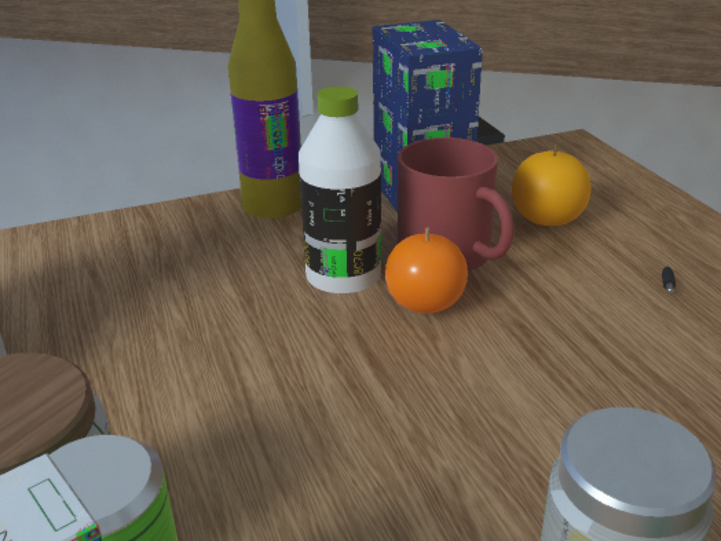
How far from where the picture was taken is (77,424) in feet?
1.198

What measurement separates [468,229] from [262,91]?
0.215 meters

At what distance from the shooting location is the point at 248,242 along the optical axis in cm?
72.7

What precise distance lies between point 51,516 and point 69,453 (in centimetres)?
9.7

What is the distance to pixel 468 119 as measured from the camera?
0.713 metres

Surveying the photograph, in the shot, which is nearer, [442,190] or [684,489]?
[684,489]

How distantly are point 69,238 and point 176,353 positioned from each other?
0.705 ft

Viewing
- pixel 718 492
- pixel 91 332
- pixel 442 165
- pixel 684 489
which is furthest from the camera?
pixel 442 165

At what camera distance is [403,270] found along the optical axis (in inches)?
23.56

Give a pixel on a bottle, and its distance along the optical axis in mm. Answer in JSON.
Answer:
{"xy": [263, 95], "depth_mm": 703}

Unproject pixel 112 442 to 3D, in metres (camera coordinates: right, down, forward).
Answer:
(-0.098, 0.068, 0.324)

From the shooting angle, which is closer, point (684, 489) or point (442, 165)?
point (684, 489)

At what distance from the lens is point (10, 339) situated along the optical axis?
61.0 cm

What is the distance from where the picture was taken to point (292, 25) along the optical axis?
264.5cm

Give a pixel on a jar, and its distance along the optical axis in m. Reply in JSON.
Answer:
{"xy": [625, 510], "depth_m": 0.281}

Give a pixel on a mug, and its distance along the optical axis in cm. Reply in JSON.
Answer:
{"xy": [453, 197], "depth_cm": 63.8}

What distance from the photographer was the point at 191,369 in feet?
1.888

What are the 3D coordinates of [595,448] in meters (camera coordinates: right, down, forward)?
(0.088, 0.067, 0.304)

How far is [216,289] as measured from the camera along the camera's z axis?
66.2 cm

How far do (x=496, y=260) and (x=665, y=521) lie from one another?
1.393 ft
